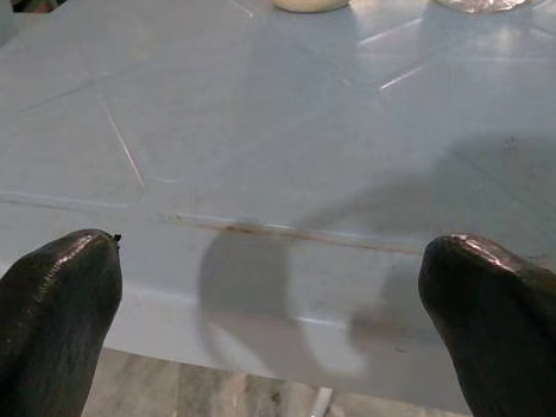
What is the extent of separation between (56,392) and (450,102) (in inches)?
8.48

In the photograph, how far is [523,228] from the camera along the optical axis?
175 millimetres

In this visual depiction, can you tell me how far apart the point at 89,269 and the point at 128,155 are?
15.1 cm

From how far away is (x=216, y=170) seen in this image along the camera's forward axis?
21.1cm

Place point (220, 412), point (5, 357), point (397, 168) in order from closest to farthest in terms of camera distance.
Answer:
1. point (5, 357)
2. point (397, 168)
3. point (220, 412)

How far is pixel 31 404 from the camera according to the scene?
0.197 feet

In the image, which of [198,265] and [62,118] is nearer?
[198,265]

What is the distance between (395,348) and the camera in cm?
15.0

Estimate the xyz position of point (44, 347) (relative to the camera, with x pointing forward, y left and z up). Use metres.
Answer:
(0.064, 0.032, -0.019)

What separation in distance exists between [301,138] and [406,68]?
81mm

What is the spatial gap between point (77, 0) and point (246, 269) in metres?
0.36

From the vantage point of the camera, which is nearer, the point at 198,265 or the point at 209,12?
the point at 198,265

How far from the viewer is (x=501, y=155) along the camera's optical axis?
0.666ft

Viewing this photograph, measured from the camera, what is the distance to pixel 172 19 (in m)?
0.35

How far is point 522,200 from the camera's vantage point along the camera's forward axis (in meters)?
0.18

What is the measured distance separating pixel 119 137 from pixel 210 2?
0.586 ft

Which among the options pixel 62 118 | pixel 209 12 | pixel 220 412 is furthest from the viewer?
pixel 220 412

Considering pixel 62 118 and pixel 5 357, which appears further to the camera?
pixel 62 118

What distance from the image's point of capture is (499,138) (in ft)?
0.69

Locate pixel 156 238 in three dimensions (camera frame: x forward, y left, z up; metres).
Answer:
(0.184, 0.047, -0.012)

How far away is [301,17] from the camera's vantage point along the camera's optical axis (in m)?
0.33

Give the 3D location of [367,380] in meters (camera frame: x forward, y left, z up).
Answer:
(0.160, -0.030, -0.058)
